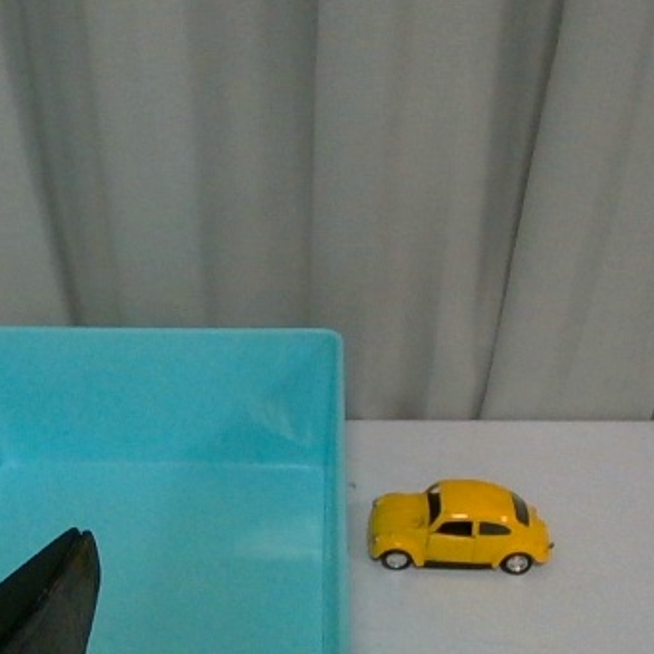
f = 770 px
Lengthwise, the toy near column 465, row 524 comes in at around 10 centimetres.
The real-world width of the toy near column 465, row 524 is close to 5 centimetres.
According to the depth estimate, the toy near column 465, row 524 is 43 centimetres from the camera.
